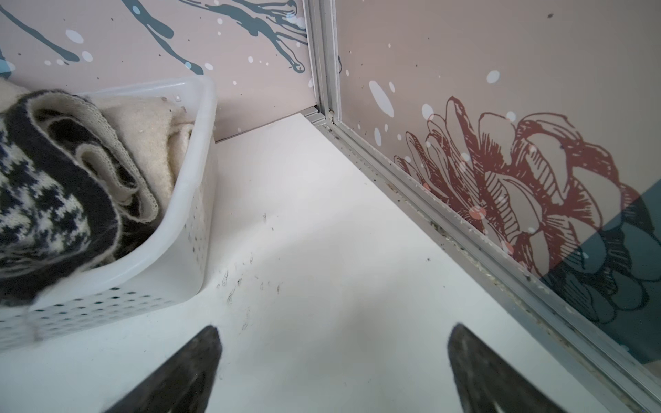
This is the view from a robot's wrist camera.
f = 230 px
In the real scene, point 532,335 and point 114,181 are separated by 35.2 cm, point to point.
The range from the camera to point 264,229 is 26.6 cm.
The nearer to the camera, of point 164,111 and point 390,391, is point 390,391.
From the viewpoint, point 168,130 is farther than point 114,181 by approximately 3.1 cm.
